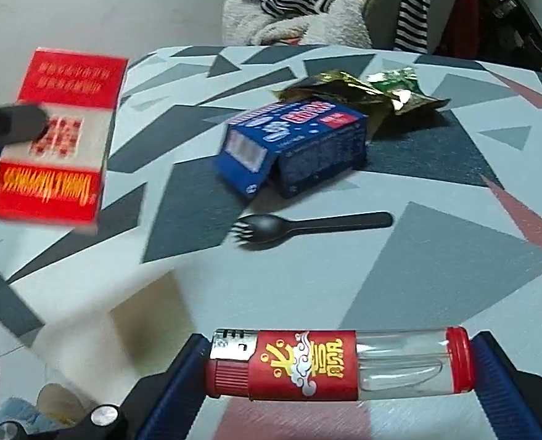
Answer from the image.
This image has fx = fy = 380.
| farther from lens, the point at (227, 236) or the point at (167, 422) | The point at (227, 236) |
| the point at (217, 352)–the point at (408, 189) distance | 20 cm |
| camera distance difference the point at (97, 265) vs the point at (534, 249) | 7 cm |
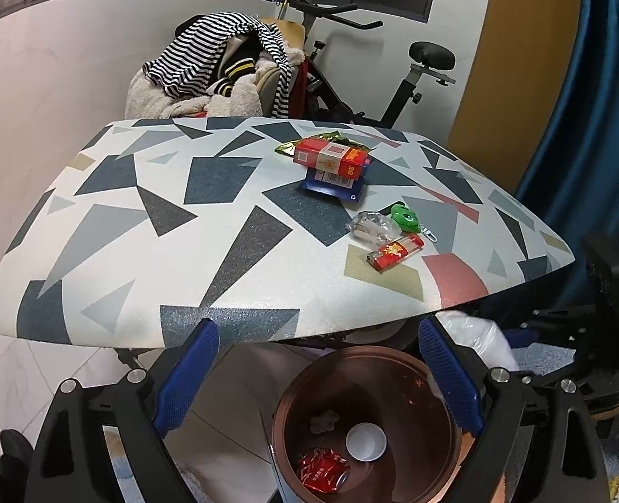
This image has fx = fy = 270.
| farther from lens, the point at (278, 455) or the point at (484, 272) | The point at (484, 272) |
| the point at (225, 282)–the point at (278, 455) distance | 21 cm |
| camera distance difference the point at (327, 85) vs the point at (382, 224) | 83 cm |
